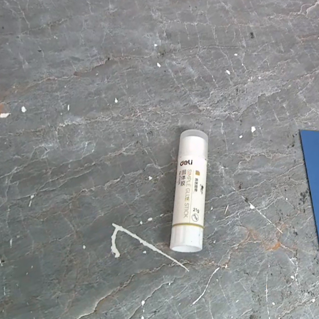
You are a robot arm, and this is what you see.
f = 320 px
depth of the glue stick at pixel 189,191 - 261 millimeters
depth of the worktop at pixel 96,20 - 363 millimeters
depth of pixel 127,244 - 270 millimeters
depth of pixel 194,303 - 250 millimeters
